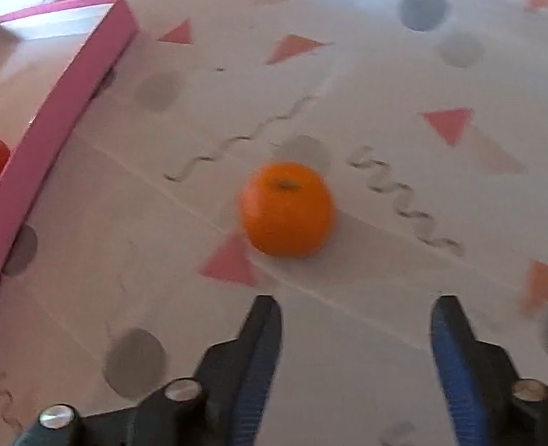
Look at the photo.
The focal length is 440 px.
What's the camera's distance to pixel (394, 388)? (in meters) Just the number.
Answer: 0.155
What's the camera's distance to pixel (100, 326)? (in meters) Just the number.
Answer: 0.191
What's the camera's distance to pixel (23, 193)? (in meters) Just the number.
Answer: 0.219
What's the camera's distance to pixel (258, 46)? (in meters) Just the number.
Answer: 0.252
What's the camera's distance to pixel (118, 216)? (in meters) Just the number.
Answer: 0.216
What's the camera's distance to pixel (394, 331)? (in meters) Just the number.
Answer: 0.165
